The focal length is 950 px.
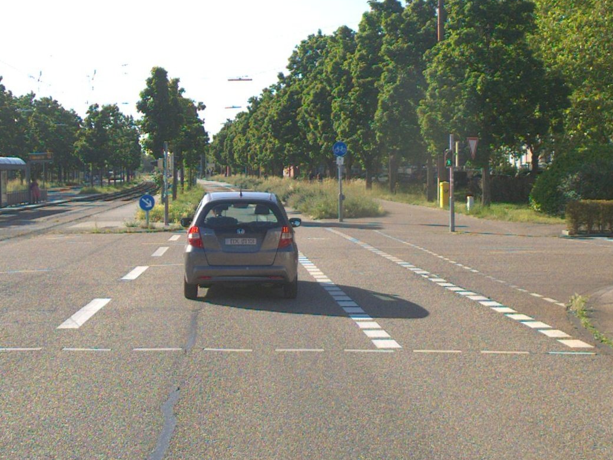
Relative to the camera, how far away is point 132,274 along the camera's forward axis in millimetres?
17933

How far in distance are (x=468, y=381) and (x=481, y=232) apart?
25558 mm

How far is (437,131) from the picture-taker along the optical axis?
42629 millimetres

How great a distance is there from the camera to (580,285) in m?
16.3

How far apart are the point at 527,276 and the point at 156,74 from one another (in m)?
28.9

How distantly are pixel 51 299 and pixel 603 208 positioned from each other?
22777mm

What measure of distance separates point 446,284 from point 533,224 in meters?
20.4

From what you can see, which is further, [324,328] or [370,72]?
[370,72]

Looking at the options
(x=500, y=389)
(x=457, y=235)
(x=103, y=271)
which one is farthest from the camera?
(x=457, y=235)

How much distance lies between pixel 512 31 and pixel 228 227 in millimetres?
31080

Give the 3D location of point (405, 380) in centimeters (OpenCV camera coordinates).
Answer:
(84, 122, 821)

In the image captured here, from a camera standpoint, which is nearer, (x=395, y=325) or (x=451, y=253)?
(x=395, y=325)

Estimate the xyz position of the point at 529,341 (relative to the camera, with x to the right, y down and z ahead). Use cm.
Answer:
(240, 114, 1042)

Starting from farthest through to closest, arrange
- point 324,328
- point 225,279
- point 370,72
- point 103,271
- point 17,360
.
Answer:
1. point 370,72
2. point 103,271
3. point 225,279
4. point 324,328
5. point 17,360

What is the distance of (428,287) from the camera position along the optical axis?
16059mm

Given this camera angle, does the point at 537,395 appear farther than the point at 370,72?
No

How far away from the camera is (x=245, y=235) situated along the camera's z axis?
13068 millimetres

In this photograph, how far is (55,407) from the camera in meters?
7.09

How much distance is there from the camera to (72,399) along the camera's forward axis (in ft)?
23.9

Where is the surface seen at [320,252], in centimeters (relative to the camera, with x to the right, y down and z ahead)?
(35, 54, 2380)

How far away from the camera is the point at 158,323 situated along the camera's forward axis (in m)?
11.5

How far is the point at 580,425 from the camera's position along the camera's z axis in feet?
21.9

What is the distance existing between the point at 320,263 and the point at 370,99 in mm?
43597
